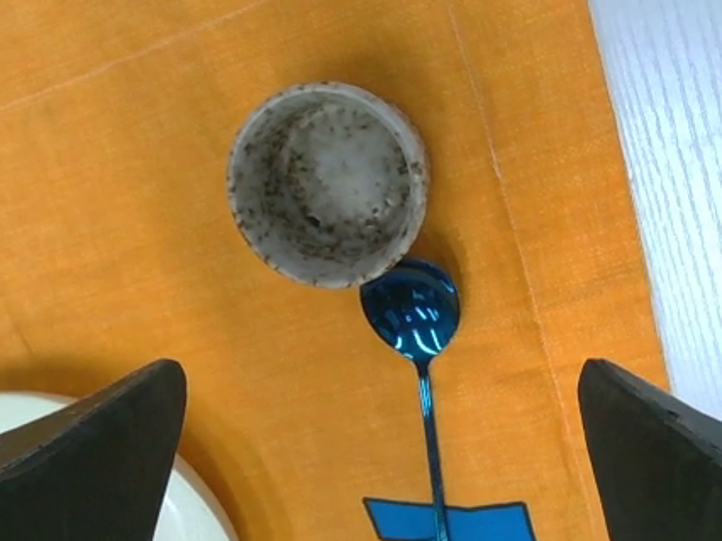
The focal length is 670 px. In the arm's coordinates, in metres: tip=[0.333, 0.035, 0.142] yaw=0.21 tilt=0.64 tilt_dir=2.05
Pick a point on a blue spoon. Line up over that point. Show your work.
Blue spoon: at (414, 304)
Where the gripper would land: (444, 252)
Error right in the picture ≈ -0.009 m
Error up in the picture ≈ -0.017 m
Picture right, in the arm's axes = (cos(yaw), sin(yaw)) = (cos(0.21), sin(0.21)) = (0.978, 0.208)
Picture up, in the arm's axes = (-sin(yaw), cos(yaw)) = (-0.208, 0.978)
Move = error right * picture right + error up * picture up = -0.009 * (0.978, 0.208) + (-0.017) * (-0.208, 0.978) = (-0.005, -0.018) m
Goal = tip + move = (0.333, 0.035) + (-0.005, -0.018) = (0.328, 0.017) m
Distance to move = sqrt((-0.005)^2 + (-0.018)^2) = 0.019 m
Lined up to begin with (within 0.02 m)? 0.019 < 0.02, so yes
